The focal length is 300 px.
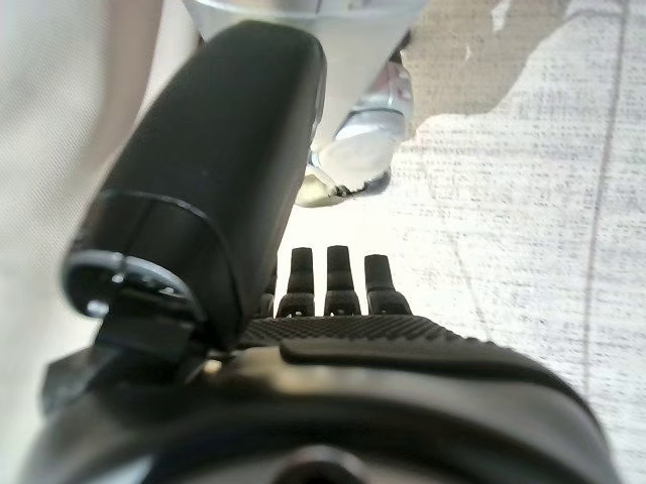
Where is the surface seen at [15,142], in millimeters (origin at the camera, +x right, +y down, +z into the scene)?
(-313, -108, 335)

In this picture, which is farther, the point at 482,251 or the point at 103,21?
the point at 482,251

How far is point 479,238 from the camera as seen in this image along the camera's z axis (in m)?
0.55

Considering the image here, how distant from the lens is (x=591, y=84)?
48.8 cm

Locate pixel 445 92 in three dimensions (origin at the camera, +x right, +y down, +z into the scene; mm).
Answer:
(268, -269, 556)

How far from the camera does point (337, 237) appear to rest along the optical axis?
0.60 metres

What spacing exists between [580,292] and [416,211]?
30.6cm

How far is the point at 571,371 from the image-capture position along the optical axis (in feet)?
1.73

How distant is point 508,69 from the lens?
1.725 feet

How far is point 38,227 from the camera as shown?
0.36 metres

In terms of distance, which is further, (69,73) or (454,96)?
(454,96)

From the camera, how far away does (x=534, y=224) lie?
52.9 centimetres

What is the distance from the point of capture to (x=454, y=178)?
554 mm

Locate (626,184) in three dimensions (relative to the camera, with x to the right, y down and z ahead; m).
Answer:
(0.536, -0.091, 0.488)

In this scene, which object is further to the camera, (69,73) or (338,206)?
(338,206)

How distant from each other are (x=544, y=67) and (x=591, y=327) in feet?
1.49

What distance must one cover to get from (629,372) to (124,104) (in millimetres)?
899

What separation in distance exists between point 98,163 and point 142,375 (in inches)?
16.28

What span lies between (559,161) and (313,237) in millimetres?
443

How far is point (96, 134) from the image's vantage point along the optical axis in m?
0.37

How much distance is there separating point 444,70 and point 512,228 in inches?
12.20
